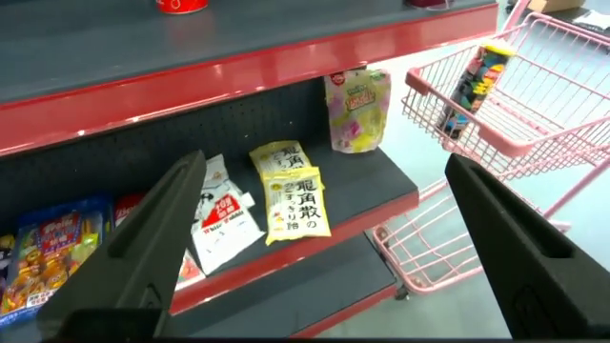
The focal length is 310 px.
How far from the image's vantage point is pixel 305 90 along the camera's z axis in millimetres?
761

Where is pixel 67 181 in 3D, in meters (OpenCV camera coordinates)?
(-0.488, 0.006, 0.643)

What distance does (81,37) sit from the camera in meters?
0.36

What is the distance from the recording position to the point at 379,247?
1.05 meters

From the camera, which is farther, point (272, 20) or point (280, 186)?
point (280, 186)

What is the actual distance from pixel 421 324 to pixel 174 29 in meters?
1.07

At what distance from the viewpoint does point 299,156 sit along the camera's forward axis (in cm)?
78.0

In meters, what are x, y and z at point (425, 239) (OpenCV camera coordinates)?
(0.478, 0.240, 1.217)

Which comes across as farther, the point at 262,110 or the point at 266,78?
the point at 262,110

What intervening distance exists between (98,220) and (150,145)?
7.25 inches

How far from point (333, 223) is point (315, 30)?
417mm

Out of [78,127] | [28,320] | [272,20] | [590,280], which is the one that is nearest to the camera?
[590,280]

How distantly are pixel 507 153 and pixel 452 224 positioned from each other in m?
0.83

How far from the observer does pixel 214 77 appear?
317mm

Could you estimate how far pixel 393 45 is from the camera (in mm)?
383

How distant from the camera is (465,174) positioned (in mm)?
114

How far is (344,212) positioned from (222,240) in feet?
0.87

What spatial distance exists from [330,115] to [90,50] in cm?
53.2

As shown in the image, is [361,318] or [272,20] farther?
[361,318]

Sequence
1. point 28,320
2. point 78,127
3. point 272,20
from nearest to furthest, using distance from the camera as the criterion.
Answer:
point 78,127 < point 272,20 < point 28,320

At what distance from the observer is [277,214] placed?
65.4 centimetres

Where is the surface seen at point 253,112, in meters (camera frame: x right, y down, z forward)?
(-0.119, -0.154, 0.737)

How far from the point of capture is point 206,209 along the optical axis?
639 millimetres
